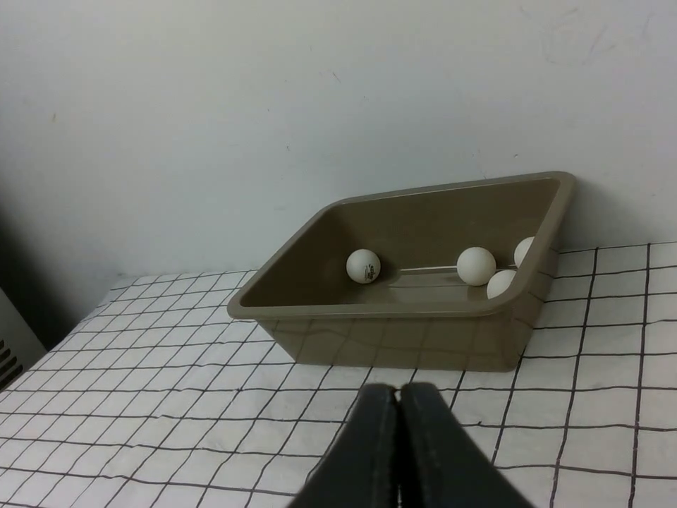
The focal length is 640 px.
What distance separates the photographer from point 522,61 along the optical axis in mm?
581

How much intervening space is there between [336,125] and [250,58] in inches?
4.67

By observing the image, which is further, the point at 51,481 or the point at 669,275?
the point at 51,481

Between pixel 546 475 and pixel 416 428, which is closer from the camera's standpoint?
pixel 416 428

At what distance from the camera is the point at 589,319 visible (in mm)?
550

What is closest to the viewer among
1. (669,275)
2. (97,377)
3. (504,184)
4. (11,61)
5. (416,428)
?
(416,428)

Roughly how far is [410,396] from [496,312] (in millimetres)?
373

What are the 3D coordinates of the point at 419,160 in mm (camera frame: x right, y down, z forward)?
(87, -101, 689)

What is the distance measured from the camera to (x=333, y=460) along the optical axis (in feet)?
0.286

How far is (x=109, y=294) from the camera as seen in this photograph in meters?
1.065

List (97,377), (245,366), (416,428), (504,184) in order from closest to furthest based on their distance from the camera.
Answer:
(416,428)
(504,184)
(245,366)
(97,377)

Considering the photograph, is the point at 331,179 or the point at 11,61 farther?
the point at 11,61

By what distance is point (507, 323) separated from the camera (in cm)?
49.3

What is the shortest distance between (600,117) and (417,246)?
0.240m

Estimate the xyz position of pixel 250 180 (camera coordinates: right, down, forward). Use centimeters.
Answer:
(-11.0, -9.3, 81.9)

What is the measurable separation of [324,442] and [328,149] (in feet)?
1.115

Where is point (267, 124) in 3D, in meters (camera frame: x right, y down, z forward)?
(-0.082, -0.151, 0.758)

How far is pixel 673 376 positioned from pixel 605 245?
0.208 metres

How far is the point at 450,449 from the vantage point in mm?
89

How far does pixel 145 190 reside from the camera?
3.021ft

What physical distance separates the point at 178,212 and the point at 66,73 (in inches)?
8.78

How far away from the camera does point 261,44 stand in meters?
0.703

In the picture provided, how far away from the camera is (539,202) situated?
0.625 m
